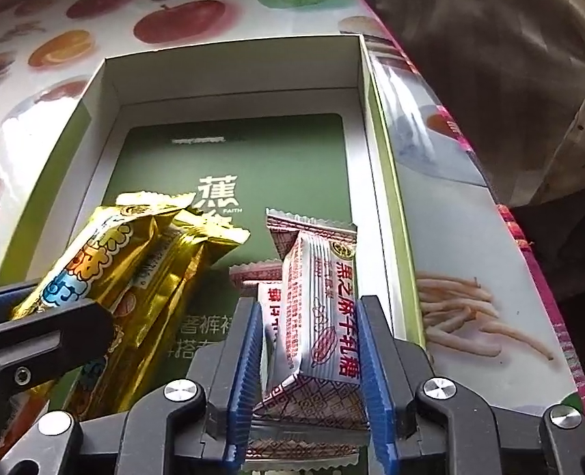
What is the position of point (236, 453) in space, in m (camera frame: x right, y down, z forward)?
(-0.011, 0.041, 0.072)

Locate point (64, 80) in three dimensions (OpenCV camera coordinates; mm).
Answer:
(-179, -118, 277)

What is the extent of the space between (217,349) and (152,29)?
12.29 inches

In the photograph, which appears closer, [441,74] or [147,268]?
[147,268]

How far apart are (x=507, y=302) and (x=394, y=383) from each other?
0.089 metres

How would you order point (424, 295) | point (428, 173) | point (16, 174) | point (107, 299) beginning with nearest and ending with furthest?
point (107, 299) < point (424, 295) < point (428, 173) < point (16, 174)

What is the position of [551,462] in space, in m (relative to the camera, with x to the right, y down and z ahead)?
(0.045, 0.042, 0.057)

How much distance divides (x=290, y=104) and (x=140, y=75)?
0.088m

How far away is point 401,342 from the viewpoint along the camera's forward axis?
9.9cm

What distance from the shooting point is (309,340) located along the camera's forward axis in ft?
0.350

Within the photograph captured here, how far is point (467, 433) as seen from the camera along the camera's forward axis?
0.217 feet

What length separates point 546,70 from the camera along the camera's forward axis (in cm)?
39.7

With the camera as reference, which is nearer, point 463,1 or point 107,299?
point 107,299

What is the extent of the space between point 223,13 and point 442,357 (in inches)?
12.16

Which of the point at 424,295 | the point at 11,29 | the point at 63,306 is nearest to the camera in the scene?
the point at 63,306

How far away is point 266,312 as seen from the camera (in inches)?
4.86

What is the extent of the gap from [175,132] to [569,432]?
215 mm

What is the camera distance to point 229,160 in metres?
0.200

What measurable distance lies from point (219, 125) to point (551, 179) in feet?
1.251

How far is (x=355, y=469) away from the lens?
0.118m

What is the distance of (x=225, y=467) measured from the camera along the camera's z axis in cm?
6.8

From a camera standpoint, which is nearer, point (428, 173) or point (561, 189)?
point (428, 173)

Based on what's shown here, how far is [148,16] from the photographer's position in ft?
1.083
